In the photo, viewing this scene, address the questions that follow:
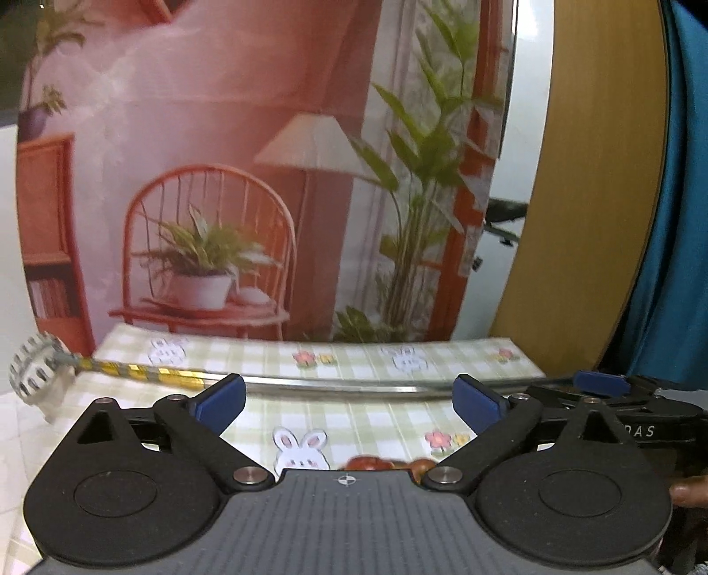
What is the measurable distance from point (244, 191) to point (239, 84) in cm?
22.8

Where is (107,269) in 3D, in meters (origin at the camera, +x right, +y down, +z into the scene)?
(-0.547, -0.067, 0.607)

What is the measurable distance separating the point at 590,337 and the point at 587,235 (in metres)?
0.234

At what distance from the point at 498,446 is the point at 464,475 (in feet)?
0.052

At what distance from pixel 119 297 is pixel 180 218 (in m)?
0.249

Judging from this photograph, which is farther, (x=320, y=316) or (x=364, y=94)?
(x=320, y=316)

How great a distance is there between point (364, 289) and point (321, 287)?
110mm

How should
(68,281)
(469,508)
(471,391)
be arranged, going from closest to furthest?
1. (469,508)
2. (471,391)
3. (68,281)

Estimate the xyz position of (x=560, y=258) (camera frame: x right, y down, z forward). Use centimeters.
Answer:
(48.0, -9.1, 64.1)

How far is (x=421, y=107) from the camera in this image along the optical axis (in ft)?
2.125

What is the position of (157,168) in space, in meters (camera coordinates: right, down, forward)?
(-0.387, -0.264, 0.556)

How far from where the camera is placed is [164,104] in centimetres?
50.1

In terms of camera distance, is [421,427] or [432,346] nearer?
[421,427]

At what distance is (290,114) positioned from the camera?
59.0 cm

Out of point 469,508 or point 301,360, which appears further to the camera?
point 301,360

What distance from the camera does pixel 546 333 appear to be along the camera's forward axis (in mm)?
692

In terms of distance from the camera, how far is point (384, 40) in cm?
56.0

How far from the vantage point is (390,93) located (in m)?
0.620

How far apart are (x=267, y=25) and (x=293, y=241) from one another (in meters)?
0.486

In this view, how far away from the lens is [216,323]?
746 mm

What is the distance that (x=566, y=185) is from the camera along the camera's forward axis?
599 millimetres

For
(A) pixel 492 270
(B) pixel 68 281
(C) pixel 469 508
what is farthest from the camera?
(A) pixel 492 270

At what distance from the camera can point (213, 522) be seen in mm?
45
